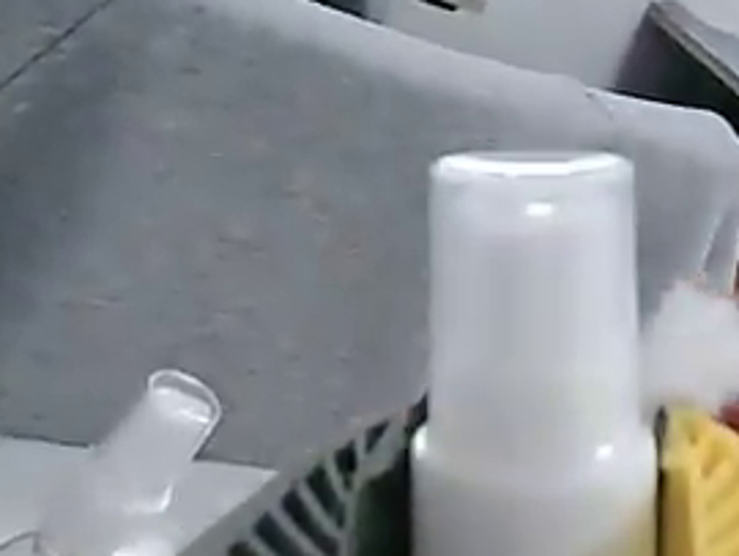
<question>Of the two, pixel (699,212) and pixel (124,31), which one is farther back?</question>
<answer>Pixel (699,212).</answer>
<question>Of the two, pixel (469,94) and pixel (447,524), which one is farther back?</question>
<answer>Pixel (469,94).</answer>
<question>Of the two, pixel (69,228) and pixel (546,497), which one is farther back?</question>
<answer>Pixel (69,228).</answer>
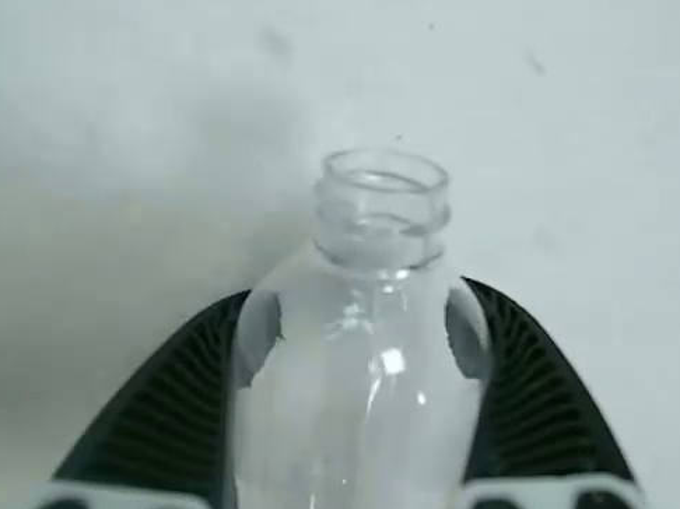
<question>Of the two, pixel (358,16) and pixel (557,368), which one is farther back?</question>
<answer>Pixel (358,16).</answer>
